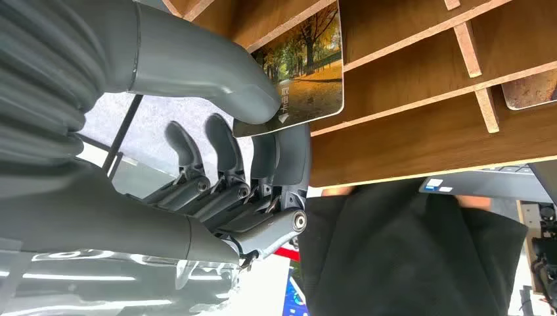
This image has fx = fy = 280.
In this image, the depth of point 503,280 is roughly 54.9 cm.
